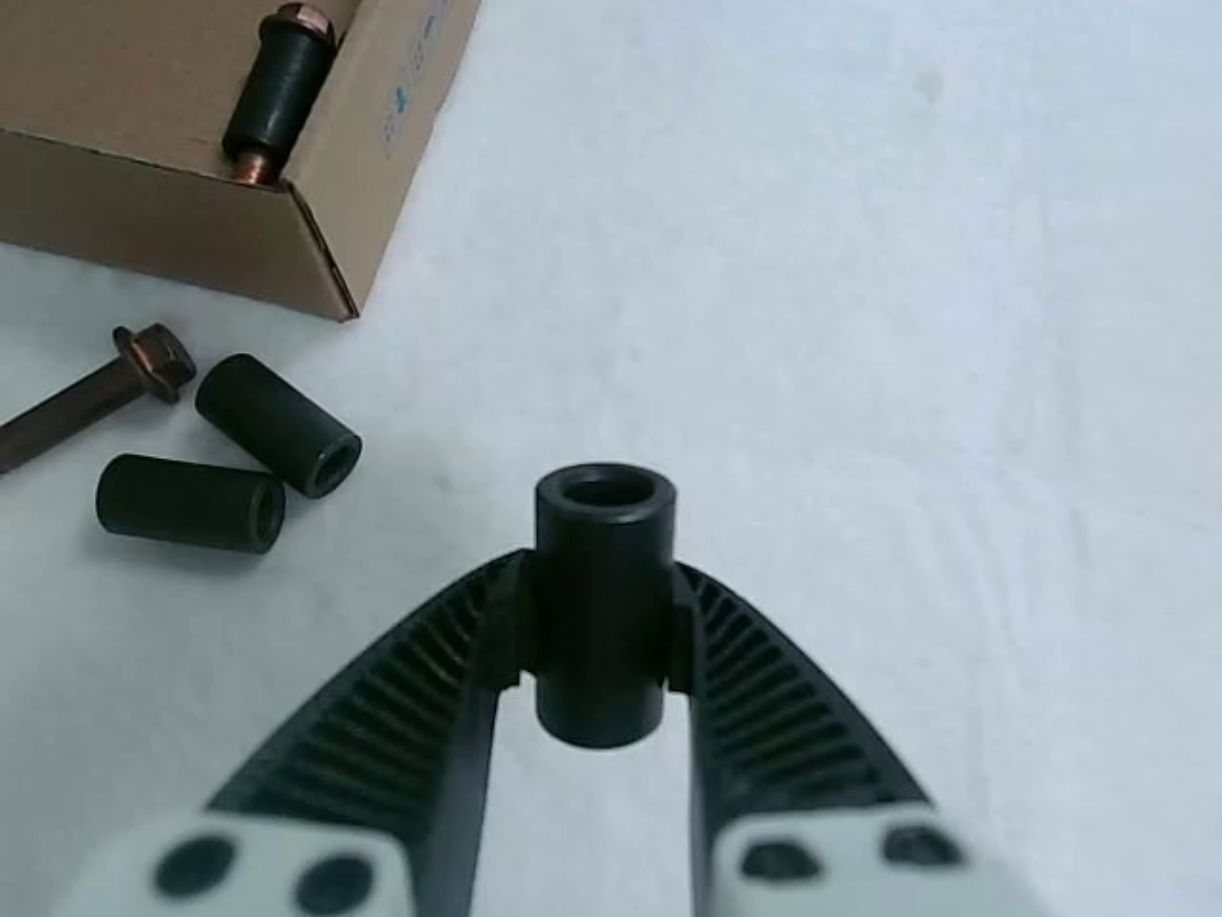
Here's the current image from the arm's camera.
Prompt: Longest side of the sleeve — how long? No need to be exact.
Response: Lengthwise, the sleeve comes in at around 43 mm.

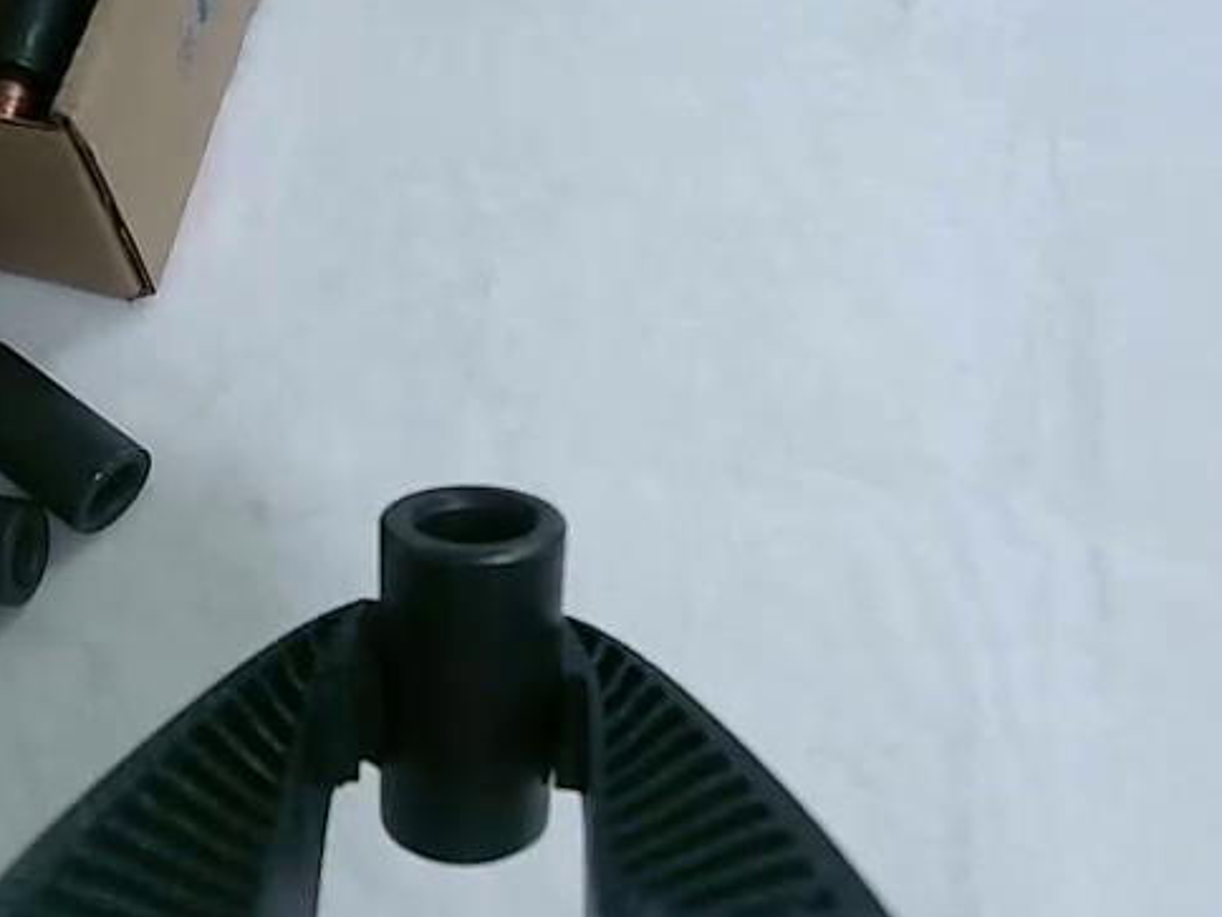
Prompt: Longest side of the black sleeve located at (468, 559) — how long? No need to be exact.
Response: Lengthwise, the black sleeve located at (468, 559) comes in at around 42 mm.

